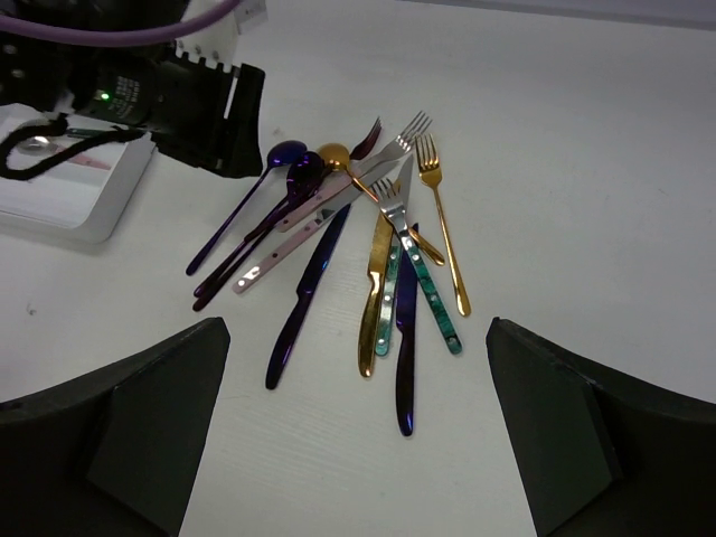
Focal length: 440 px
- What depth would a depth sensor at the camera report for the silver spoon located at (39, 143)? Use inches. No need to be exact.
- 23 inches
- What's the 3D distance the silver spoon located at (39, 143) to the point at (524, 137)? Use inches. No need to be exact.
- 25 inches
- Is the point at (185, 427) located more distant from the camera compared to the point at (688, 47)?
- No
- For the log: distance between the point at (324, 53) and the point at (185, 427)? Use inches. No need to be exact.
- 23 inches
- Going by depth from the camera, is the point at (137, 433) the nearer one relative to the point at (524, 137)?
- Yes
